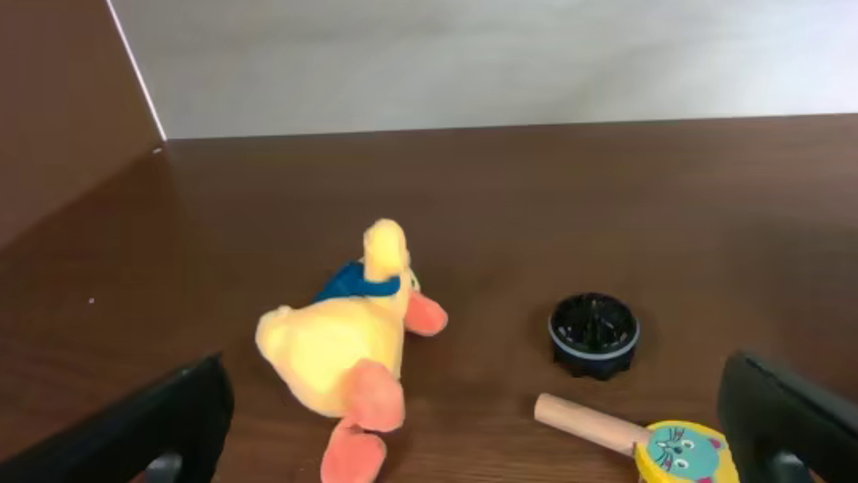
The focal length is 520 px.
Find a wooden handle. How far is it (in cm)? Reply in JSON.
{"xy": [560, 413], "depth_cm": 26.9}
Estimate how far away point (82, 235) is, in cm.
51.0
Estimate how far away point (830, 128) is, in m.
0.537
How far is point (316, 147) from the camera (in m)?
0.640
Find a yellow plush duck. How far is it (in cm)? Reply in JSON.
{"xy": [329, 341], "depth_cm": 26.7}
